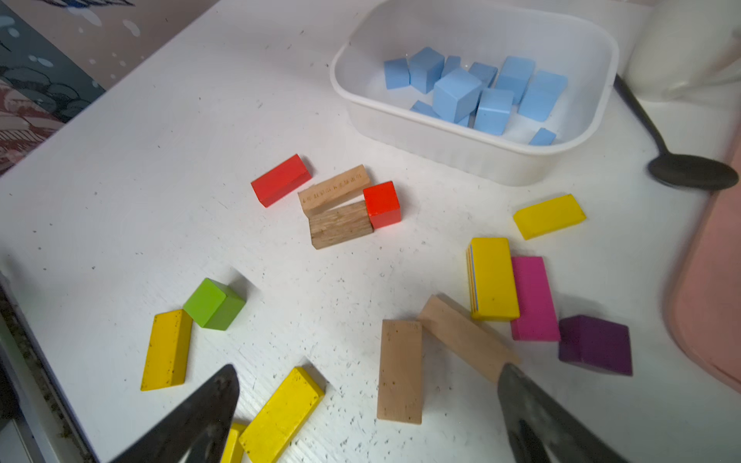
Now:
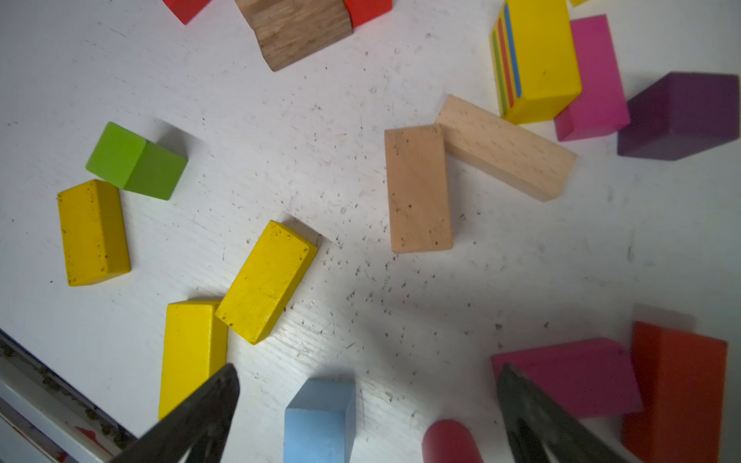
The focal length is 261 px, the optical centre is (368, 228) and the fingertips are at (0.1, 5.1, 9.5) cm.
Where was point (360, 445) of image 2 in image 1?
out of view
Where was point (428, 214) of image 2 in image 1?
[406, 392]
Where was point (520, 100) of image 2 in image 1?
[478, 313]
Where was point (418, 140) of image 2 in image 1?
[404, 332]
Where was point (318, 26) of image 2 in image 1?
[350, 230]
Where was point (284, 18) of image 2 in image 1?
[330, 221]
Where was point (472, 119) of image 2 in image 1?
[446, 317]
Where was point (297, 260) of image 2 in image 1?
[308, 405]
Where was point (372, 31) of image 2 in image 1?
[386, 233]
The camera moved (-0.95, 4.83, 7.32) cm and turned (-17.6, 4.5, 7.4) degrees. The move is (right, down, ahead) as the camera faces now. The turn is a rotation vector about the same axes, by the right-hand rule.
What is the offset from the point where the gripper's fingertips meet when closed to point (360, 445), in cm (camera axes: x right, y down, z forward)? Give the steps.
Same point in image 1: out of view, so can't triangulate
Estimated depth ≈ 14.7 cm
Right of the camera ≈ -0.5 cm
Down from the camera ≈ 11.4 cm
Offset = (right, down, depth) - fingertips = (-0.5, 11.4, 14.7) - (0.1, 5.1, 9.5) = (-0.6, 6.3, 5.2) cm
Between the fingers? no
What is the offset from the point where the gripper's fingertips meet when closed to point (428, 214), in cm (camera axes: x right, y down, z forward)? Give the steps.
Same point in image 1: (406, 392)
Lens distortion: small, but non-square pixels can throw off triangulation
Estimated depth ≈ 12.7 cm
Right of the camera = (x - centre x) * depth / focal length = (428 - 368) * 12.7 / 261 = 2.9 cm
Down from the camera = (y - centre y) * depth / focal length = (214 - 228) * 12.7 / 261 = -0.7 cm
Offset = (right, down, depth) - fingertips = (2.9, -0.7, 12.7) - (0.1, 5.1, 9.5) = (2.8, -5.8, 3.2) cm
Between the fingers? no
